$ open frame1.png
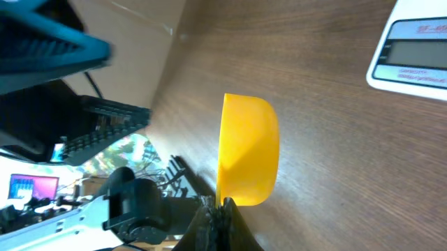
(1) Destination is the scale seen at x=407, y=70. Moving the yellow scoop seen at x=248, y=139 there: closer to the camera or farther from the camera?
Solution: Farther.
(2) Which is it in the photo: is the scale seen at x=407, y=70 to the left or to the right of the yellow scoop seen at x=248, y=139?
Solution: Right.
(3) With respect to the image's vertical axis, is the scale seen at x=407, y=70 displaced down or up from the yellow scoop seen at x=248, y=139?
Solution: Up.
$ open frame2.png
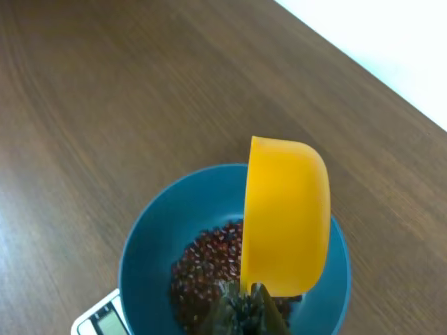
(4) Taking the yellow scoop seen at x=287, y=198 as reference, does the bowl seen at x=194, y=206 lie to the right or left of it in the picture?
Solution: Left.
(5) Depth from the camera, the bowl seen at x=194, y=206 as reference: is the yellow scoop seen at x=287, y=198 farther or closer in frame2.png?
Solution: Closer.
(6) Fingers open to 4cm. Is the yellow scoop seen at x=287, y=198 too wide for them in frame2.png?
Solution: No.
